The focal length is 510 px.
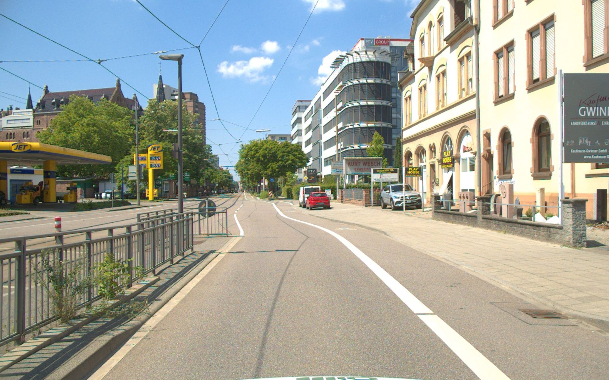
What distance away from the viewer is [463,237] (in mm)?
15417

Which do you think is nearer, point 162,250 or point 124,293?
point 124,293

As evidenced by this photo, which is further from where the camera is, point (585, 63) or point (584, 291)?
point (585, 63)

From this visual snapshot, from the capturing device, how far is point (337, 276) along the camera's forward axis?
8903 mm

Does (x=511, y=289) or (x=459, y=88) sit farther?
(x=459, y=88)

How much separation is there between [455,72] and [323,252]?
1926cm

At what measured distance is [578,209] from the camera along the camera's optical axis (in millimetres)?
14735

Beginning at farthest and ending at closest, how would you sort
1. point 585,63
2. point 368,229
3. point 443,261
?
point 368,229 → point 585,63 → point 443,261

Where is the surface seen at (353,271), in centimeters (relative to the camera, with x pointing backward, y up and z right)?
(-962, -152, 83)

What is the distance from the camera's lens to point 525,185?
68.0 ft

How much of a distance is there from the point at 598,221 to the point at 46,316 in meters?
13.4

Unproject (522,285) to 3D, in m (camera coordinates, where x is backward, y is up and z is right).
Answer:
(-8.16, -1.51, 3.40)

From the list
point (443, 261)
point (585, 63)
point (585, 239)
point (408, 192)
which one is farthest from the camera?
point (408, 192)

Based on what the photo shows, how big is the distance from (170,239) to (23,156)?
1775 inches

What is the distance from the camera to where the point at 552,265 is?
9.54m

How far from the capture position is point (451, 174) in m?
30.7

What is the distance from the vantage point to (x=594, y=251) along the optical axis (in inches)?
428

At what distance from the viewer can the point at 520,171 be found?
21075 mm

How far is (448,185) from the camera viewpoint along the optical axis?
30.8 meters

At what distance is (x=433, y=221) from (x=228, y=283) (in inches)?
586

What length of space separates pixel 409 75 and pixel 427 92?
13.2ft

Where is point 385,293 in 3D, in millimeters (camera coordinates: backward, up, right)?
(-7627, -1519, 1138)

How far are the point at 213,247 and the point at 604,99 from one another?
10887 millimetres
